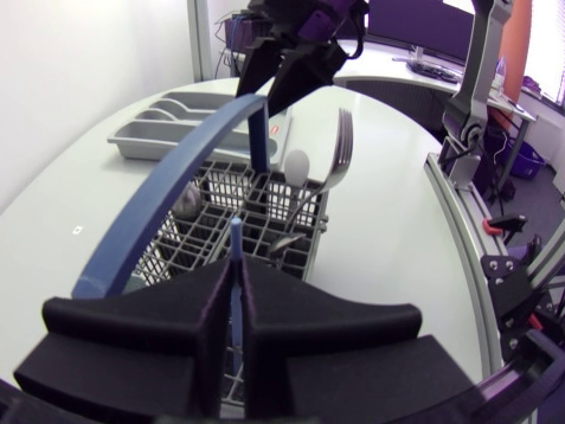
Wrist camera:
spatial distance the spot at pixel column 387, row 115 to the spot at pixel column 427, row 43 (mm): 1250
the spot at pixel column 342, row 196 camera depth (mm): 447
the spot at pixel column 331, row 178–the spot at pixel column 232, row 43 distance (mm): 1411
